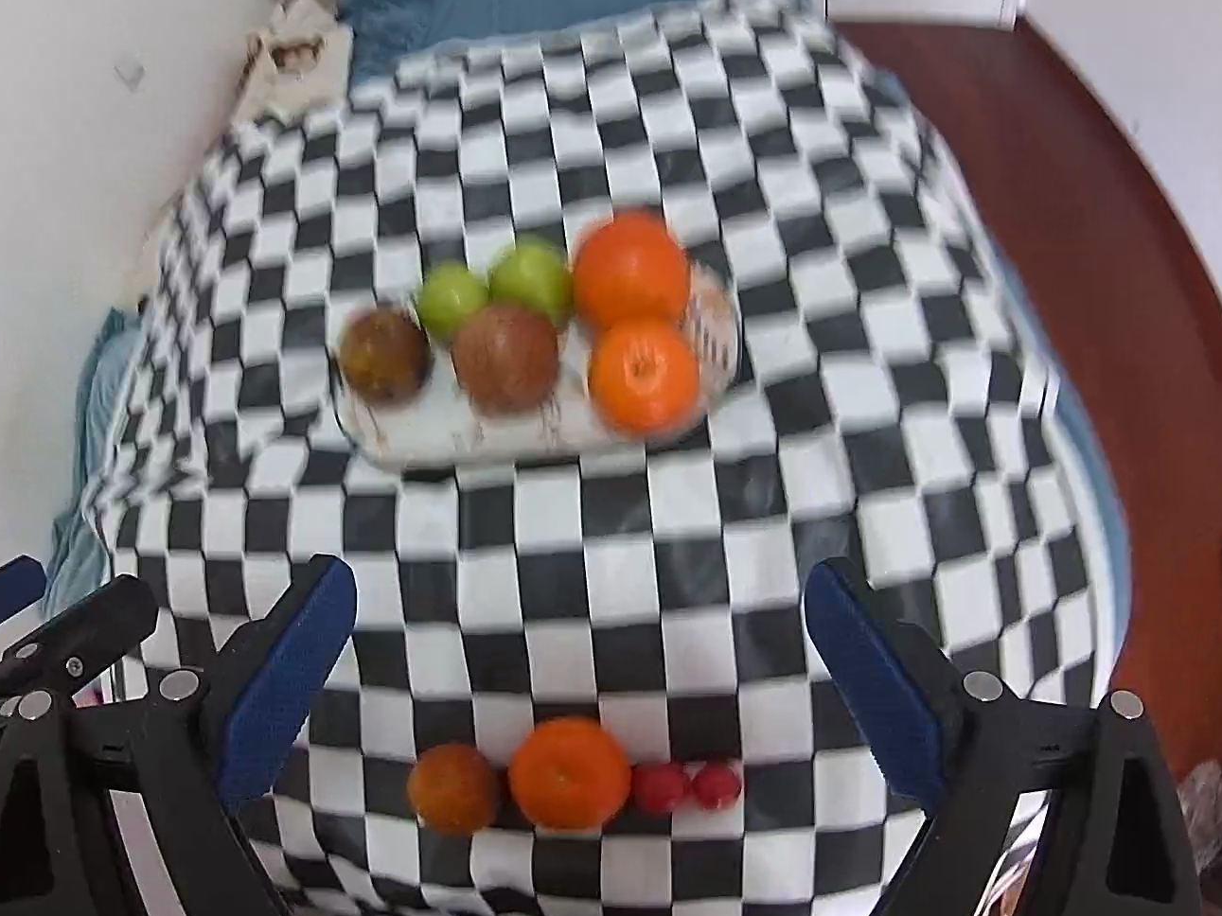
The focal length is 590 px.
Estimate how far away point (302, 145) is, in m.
0.459
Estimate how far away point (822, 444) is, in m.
0.303
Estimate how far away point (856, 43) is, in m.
1.534
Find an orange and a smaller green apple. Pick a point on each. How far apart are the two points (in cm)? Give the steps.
Orange: at (569, 774), depth ≈ 24.7 cm
Smaller green apple: at (452, 291), depth ≈ 37.9 cm
Offset in the image plane ≈ 26.9 cm
Depth offset = 37.9 - 24.7 = 13.2 cm
Total distance = sqrt(offset in the image plane^2 + depth offset^2) = sqrt(26.9^2 + 13.2^2) = 30.0 cm
